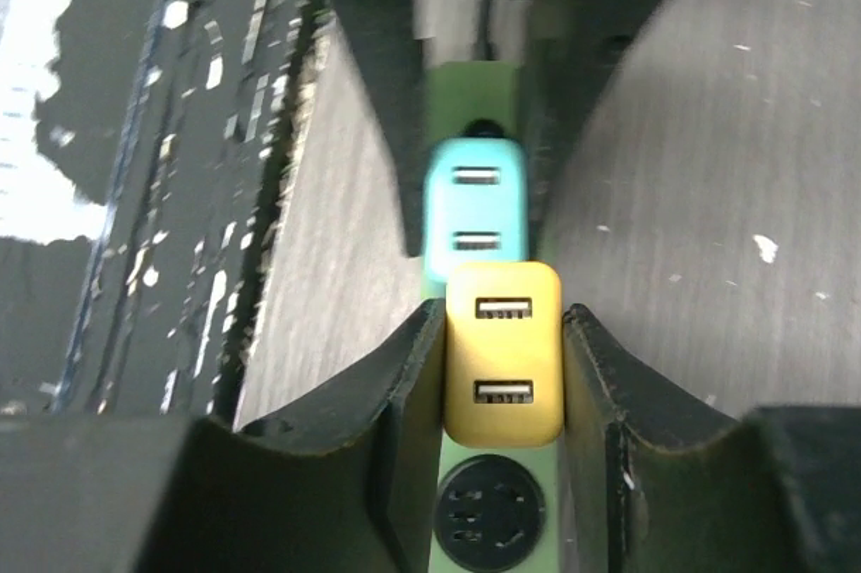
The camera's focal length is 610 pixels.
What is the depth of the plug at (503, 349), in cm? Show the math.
Physical size ≈ 3.9 cm
Opposite edges: (503, 263), (503, 448)
Size in pixels = 448 - 263 = 185 px
Depth = focal length · physical size / size in pixels = 610 · 3.9 / 185 = 12.9 cm
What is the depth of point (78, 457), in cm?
3.2
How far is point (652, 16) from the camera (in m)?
0.128
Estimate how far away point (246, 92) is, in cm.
25.3
